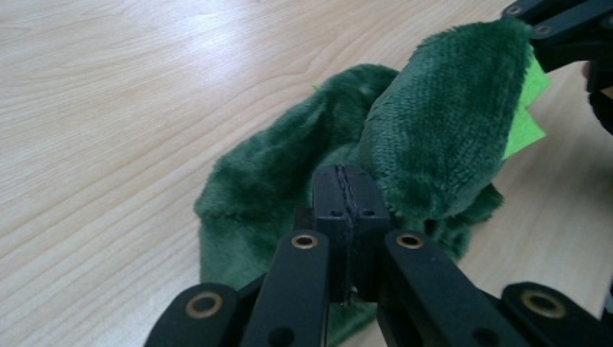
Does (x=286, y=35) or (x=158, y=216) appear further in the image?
(x=286, y=35)

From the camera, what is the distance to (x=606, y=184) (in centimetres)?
24.1

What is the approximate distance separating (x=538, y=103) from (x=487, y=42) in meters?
0.232

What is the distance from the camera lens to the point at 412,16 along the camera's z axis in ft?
1.066

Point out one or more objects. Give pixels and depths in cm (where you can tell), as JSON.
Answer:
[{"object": "plush", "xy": [441, 123], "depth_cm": 9.2}, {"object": "felt", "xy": [524, 132]}]

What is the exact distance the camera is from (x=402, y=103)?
3.72 inches

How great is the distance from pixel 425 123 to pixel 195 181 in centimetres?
14.6

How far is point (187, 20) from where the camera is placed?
0.884 feet

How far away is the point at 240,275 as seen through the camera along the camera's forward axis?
130mm

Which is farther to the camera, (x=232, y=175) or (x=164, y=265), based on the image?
(x=164, y=265)

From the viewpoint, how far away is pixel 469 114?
9.2 centimetres

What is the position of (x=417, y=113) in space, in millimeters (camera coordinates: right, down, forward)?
(32, -18, 92)

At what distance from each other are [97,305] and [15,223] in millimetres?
66

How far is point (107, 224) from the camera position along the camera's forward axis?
171 millimetres

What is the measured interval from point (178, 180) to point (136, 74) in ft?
0.322

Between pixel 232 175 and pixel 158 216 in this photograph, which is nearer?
pixel 232 175

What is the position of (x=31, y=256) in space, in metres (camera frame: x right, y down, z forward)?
(-0.140, 0.042, 0.158)

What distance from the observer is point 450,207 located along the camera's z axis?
92 millimetres
